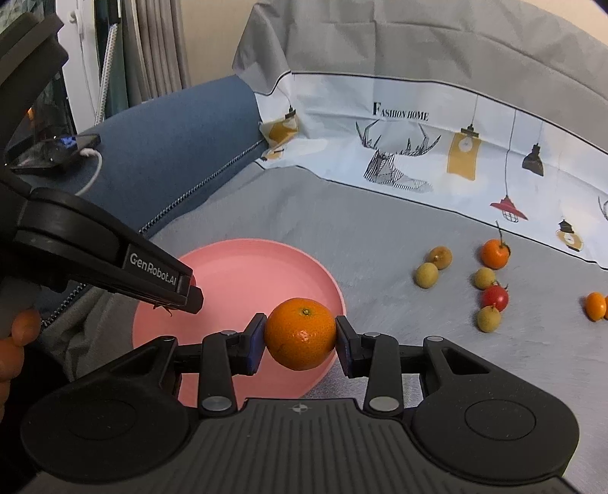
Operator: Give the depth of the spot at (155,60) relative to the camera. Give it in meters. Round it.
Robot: 0.67m or so.
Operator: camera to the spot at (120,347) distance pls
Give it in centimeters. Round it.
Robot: Maybe 22cm.
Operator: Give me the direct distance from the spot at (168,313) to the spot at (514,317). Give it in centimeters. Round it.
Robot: Around 37cm.
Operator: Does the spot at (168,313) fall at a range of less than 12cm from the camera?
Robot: no
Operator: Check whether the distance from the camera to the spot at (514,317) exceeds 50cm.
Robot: no
